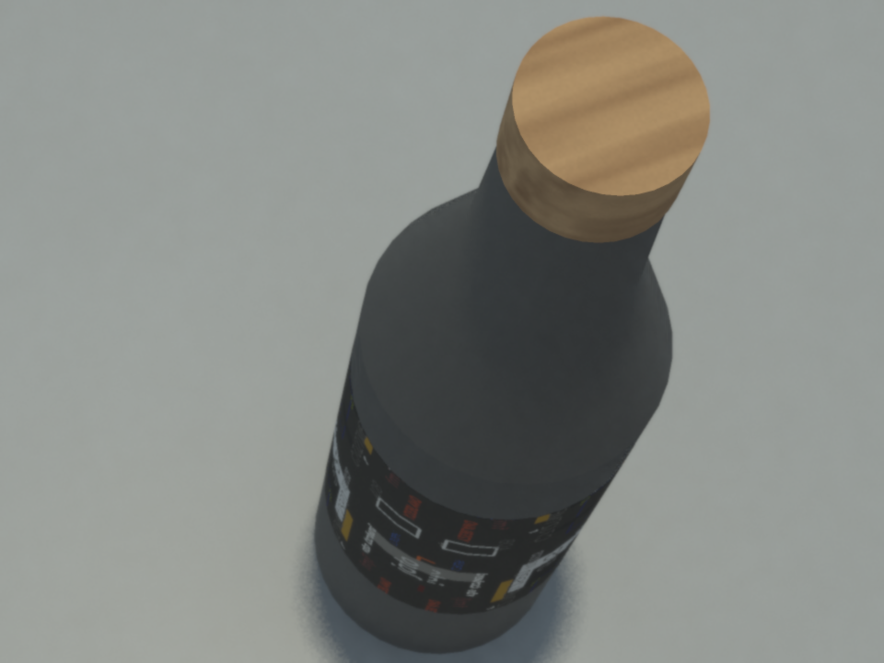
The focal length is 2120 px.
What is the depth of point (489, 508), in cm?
40.6
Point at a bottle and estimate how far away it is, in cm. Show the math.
Location: (512, 347)
Opposite edges: (385, 251), (650, 418)
Apparent size = √((650 − 385)² + (418 − 251)²) = 313 px
Actual size ≈ 5.9 cm
Depth = focal length × actual size ÷ apparent size = 2120 × 5.9 ÷ 313 = 40.0 cm
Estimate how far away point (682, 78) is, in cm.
31.9
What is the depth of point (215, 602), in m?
0.516
